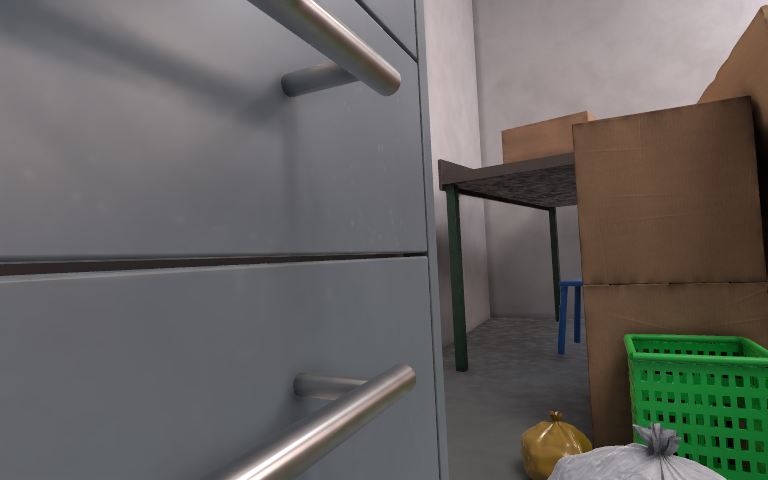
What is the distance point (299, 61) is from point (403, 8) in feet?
0.510

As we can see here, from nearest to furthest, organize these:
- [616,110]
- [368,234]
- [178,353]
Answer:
[178,353]
[368,234]
[616,110]

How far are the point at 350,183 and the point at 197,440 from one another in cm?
13.8

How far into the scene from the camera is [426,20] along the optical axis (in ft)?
7.248

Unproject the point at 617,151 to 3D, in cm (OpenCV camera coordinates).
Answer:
(50.1, -19.0, 95.5)

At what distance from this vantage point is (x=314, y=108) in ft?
0.675

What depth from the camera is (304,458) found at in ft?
0.368

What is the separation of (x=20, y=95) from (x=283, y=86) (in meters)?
0.098

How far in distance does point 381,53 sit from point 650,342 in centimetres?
88.6

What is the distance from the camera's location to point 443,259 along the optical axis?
7.274ft

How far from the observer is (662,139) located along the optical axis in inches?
36.20

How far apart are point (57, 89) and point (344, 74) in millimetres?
95

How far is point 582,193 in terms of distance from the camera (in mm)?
983

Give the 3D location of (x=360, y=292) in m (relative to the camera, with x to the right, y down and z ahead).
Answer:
(-0.012, 0.028, 0.234)

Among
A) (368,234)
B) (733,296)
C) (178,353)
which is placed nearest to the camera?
(178,353)

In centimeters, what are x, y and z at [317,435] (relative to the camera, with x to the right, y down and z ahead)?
(-1.8, 5.2, 11.9)

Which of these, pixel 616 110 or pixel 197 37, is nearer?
pixel 197 37

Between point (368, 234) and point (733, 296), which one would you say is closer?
point (368, 234)

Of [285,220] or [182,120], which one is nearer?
[182,120]

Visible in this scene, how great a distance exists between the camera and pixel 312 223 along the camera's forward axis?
0.198 m

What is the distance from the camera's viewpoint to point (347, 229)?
22.6 cm

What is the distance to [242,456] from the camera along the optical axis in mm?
102

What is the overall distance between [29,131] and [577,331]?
7.205ft
